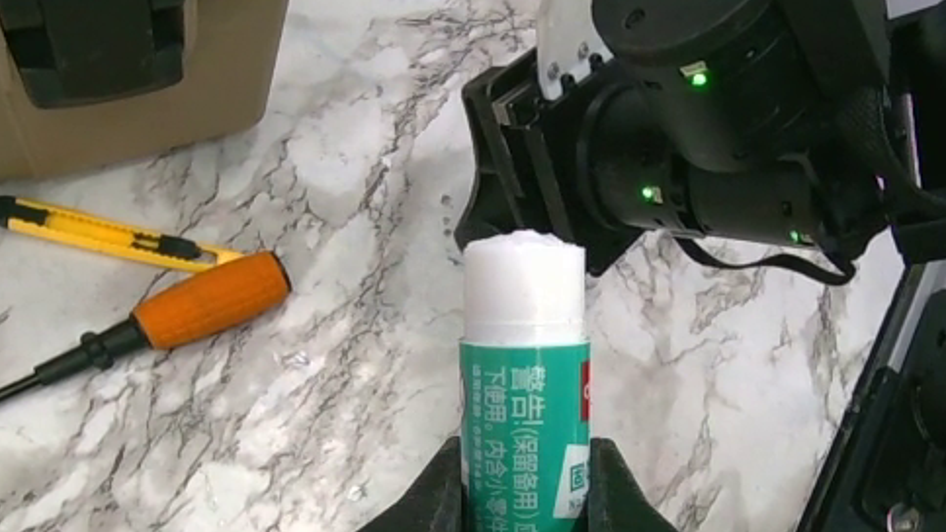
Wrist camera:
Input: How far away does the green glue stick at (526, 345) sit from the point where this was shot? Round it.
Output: 11 cm
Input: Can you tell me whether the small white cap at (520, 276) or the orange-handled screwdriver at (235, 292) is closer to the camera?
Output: The small white cap
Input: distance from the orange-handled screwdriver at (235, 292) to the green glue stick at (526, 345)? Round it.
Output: 27 cm
